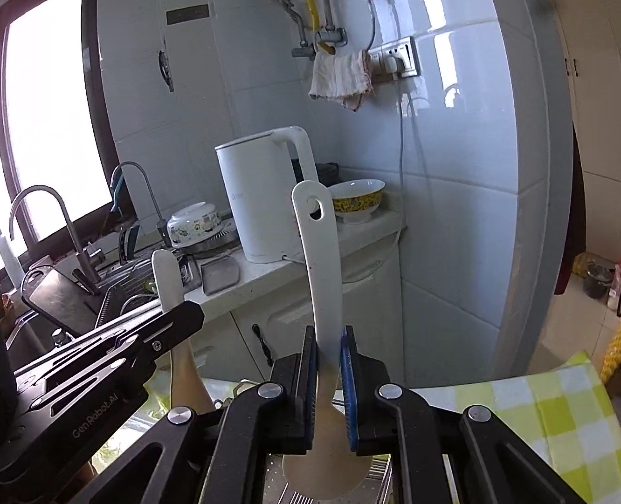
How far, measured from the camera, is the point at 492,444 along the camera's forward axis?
49 mm

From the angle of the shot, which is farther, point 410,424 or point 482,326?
point 482,326

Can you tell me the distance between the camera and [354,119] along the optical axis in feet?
2.271

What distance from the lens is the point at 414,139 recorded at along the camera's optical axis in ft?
1.817

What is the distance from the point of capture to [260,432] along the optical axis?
63 mm

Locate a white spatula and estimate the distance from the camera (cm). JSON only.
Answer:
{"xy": [321, 256], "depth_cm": 10.8}

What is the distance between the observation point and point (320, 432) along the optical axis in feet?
0.397

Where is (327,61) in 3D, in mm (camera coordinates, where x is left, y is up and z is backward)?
(-34, 433, -549)

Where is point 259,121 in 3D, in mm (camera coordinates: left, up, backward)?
(164, 414, -835)

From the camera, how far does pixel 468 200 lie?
0.497 meters

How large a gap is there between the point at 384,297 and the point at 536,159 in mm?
526

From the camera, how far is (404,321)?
2.743 ft

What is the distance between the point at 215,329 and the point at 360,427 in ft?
1.769

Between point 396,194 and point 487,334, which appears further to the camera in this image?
point 396,194

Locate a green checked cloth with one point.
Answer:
[556,410]

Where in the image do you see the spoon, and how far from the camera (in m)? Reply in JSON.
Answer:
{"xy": [167, 279], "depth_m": 0.158}

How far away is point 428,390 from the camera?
13.26 inches

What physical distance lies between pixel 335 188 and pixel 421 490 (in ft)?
2.234

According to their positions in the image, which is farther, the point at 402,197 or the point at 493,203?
the point at 402,197

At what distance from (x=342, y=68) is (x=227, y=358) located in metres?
0.675
